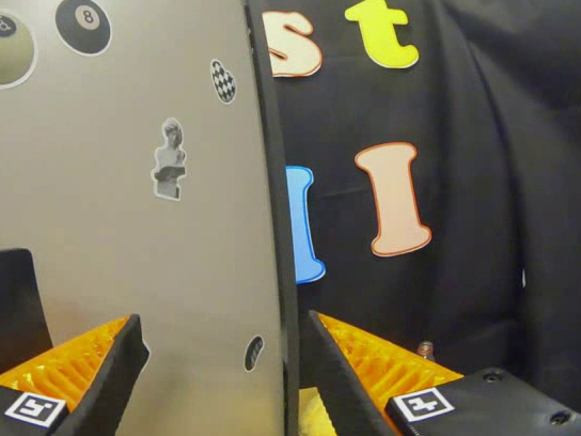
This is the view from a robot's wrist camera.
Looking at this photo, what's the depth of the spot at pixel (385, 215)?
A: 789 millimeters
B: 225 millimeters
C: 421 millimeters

A: 789 millimeters

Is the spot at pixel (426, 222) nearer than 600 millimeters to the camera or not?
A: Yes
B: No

B: No

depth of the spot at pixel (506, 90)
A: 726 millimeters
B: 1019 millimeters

A: 726 millimeters

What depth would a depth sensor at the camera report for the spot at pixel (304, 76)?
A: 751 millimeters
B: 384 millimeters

A: 751 millimeters

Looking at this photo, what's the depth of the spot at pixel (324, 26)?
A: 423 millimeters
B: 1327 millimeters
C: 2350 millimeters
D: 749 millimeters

D: 749 millimeters

